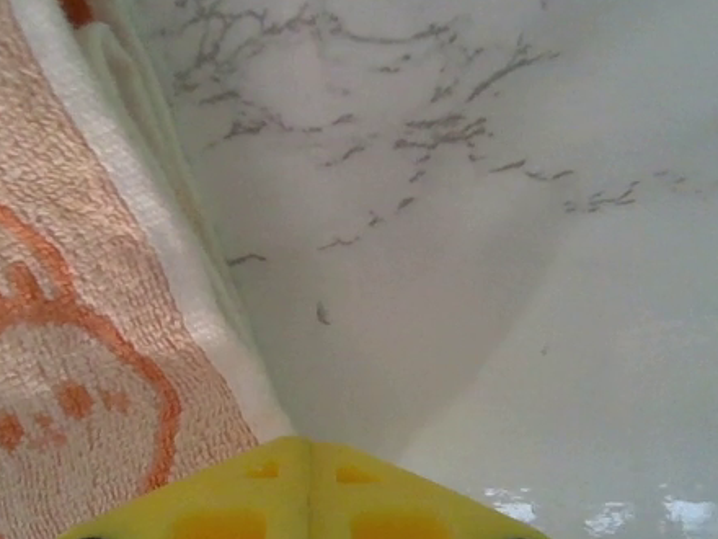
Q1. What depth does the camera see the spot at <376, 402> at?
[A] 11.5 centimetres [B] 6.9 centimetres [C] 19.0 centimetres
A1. A

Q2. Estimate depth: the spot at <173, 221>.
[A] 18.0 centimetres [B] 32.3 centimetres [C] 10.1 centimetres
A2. C

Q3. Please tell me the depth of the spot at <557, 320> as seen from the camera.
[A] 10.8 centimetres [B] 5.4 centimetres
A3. A

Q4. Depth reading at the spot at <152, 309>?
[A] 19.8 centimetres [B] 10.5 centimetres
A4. B

